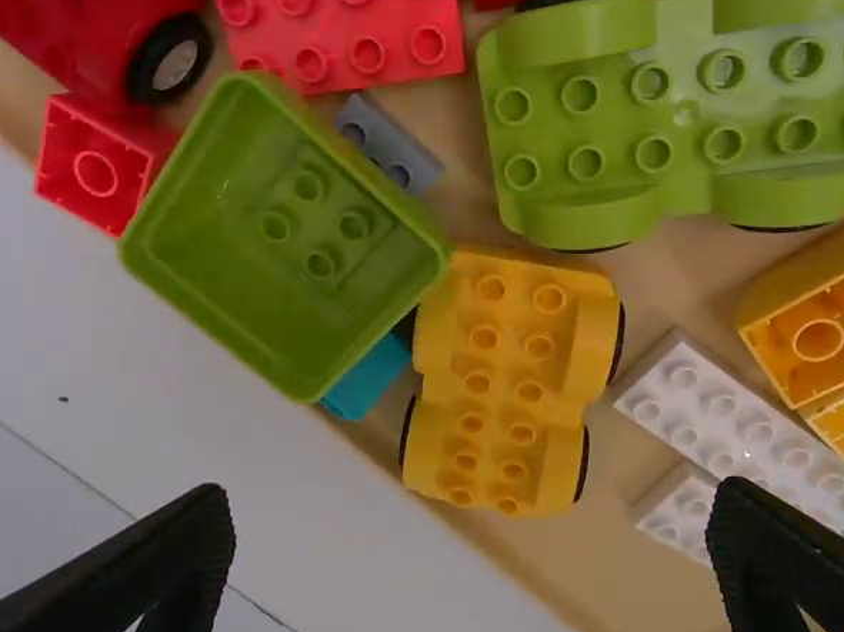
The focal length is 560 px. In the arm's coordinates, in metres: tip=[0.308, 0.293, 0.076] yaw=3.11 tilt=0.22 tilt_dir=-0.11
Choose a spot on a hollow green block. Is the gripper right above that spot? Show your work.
Hollow green block: at (273, 234)
Where the gripper would land: (528, 315)
Offset right in the image ≈ -0.071 m
Offset up in the image ≈ 0.025 m
Image right, in the arm's axes = (cos(yaw), sin(yaw)) = (cos(3.11), sin(3.11)) = (-1.000, 0.032)
Image up, in the arm's axes = (-sin(yaw), cos(yaw)) = (-0.032, -1.000)
Move = offset right × image right + offset up × image up = -0.071 × (-1.000, 0.032) + 0.025 × (-0.032, -1.000) = (0.070, -0.027) m
Target = tip + move = (0.308, 0.293) + (0.070, -0.027) = (0.378, 0.266) m
Distance to move = √(0.070² + (-0.027)²) = 0.075 m
Lined up (within 0.02 m)? 0.075 ≥ 0.02, so no
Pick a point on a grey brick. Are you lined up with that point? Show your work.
Grey brick: at (389, 141)
Where the gripper would land: (528, 315)
Offset right in the image ≈ -0.044 m
Offset up in the image ≈ 0.048 m
Image right, in the arm's axes = (cos(yaw), sin(yaw)) = (cos(3.11), sin(3.11)) = (-1.000, 0.032)
Image up, in the arm's axes = (-sin(yaw), cos(yaw)) = (-0.032, -1.000)
Move = offset right × image right + offset up × image up = -0.044 × (-1.000, 0.032) + 0.048 × (-0.032, -1.000) = (0.042, -0.049) m
Target = tip + move = (0.308, 0.293) + (0.042, -0.049) = (0.350, 0.244) m
Distance to move = √(0.042² + (-0.049)²) = 0.065 m
Lined up (within 0.02 m)? 0.065 ≥ 0.02, so no
